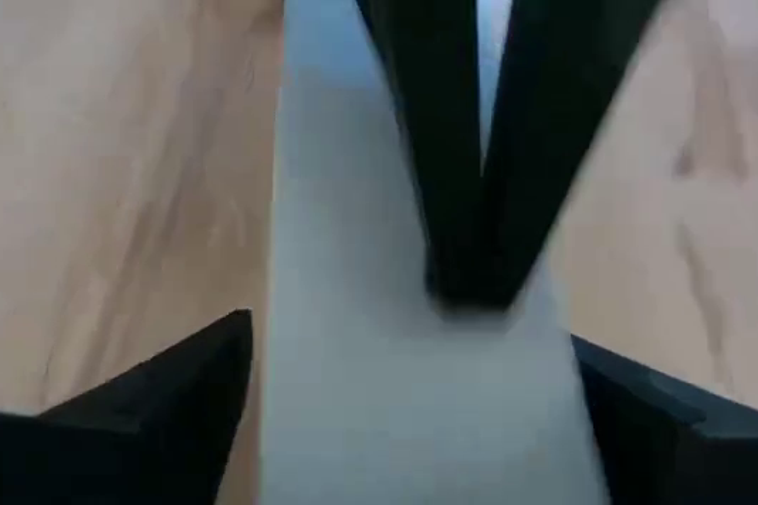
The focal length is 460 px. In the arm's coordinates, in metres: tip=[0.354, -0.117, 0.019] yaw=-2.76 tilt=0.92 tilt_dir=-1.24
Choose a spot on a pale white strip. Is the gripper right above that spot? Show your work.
Pale white strip: at (406, 380)
Where the gripper would land: (355, 369)
Offset right in the picture ≈ 0.002 m
Offset up in the picture ≈ -0.020 m
Picture right, in the arm's axes = (cos(yaw), sin(yaw)) = (cos(-2.76), sin(-2.76)) = (-0.928, -0.372)
Picture up, in the arm's axes = (-sin(yaw), cos(yaw)) = (0.372, -0.928)
Move = offset right × picture right + offset up × picture up = 0.002 × (-0.928, -0.372) + (-0.020) × (0.372, -0.928) = (-0.009, 0.018) m
New position = tip + move = (0.354, -0.117) + (-0.009, 0.018) = (0.345, -0.099) m
Distance to move = √((-0.009)² + 0.018²) = 0.02012 m
Lined up (within 0.02 m)? 0.02012 ≥ 0.02, so no
